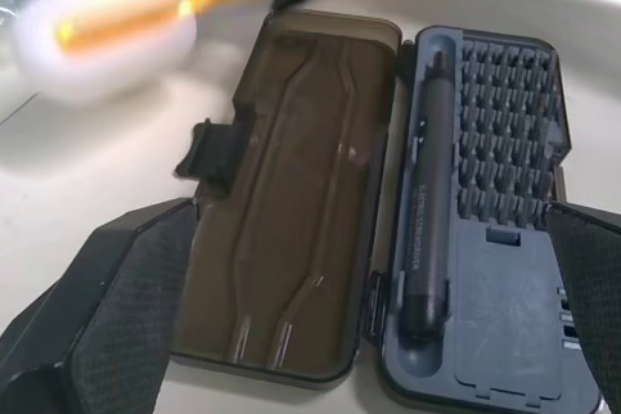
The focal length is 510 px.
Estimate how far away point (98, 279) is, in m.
0.066
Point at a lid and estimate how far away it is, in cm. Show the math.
Position in the image: (289, 174)
Edges: (200, 183), (376, 207)
Size in pixels = sqrt((376 - 200)^2 + (207 - 183)^2) = 178 px
Actual size: about 8.2 cm
Depth = focal length * actual size / size in pixels = 510 * 8.2 / 178 = 23.5 cm
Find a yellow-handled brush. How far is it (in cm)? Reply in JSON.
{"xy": [89, 41], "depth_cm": 22.9}
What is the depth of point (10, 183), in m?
0.248
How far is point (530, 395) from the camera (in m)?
0.180
